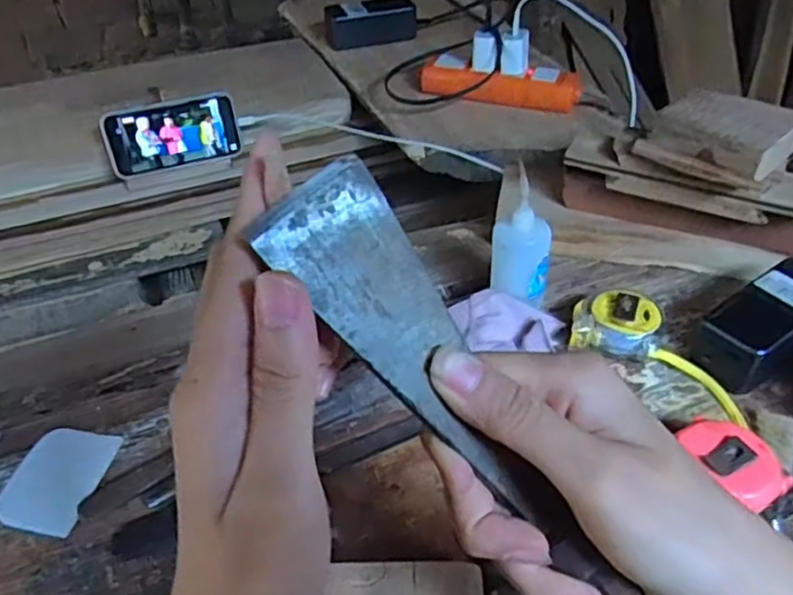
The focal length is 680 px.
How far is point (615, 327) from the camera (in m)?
0.548
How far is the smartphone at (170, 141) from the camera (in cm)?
81.4
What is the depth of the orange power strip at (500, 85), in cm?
85.4
